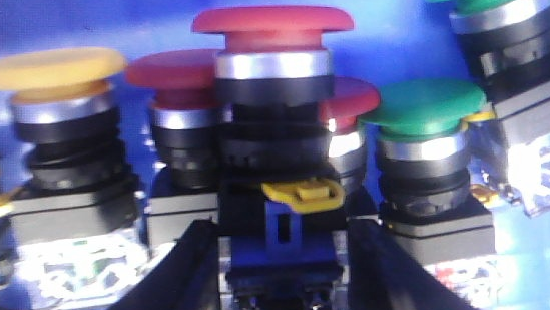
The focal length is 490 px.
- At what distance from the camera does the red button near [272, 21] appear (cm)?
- 11.2 cm.
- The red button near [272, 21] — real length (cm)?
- 3.9 cm end to end.
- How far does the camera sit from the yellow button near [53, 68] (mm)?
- It's 127 mm away.
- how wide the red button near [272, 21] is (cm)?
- 1.0 cm
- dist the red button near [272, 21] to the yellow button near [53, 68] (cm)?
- I get 5.9 cm.
